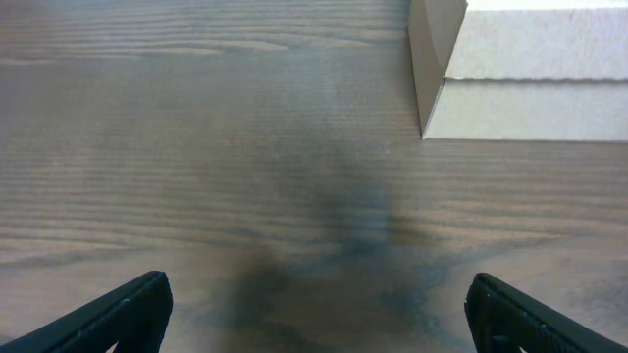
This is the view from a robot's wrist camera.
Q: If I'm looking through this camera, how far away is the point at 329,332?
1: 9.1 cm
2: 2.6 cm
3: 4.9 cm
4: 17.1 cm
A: 4
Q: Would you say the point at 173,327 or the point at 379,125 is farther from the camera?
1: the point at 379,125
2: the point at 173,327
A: 1
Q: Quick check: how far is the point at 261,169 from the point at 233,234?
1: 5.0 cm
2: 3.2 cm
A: 1
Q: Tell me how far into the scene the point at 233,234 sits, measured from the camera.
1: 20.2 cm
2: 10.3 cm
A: 1
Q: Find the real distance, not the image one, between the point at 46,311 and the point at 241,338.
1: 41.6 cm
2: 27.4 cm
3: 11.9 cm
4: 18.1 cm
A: 3
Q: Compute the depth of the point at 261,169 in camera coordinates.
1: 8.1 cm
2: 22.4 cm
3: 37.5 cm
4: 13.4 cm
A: 2
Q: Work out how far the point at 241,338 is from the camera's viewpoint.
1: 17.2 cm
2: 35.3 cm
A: 1
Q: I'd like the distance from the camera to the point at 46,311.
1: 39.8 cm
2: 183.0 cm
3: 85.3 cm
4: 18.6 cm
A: 4
